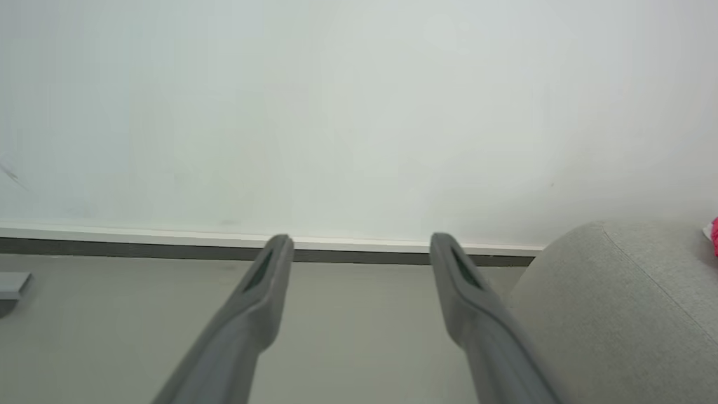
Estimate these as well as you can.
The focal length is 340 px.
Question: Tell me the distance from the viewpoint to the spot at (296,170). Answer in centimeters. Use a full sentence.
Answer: The spot at (296,170) appears at a camera distance of 63.6 centimeters.

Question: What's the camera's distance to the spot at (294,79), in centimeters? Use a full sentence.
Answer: The spot at (294,79) has a depth from the camera of 54.1 centimeters.

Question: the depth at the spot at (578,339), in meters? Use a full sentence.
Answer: From the lens, the spot at (578,339) is about 0.487 meters away.

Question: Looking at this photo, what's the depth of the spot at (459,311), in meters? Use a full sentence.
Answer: Seen from the camera, the spot at (459,311) lies at a depth of 0.082 meters.

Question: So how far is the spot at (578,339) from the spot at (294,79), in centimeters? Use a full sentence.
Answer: From the spot at (578,339) to the spot at (294,79) it is 57.7 centimeters.

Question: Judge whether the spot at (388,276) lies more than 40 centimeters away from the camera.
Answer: Yes

